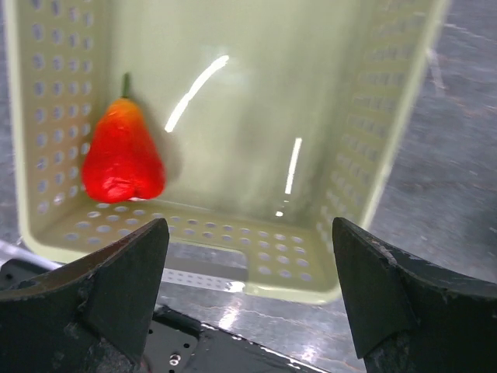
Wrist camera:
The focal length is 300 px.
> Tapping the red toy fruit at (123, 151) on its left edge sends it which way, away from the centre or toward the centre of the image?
toward the centre
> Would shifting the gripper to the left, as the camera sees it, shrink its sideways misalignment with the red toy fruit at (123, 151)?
yes
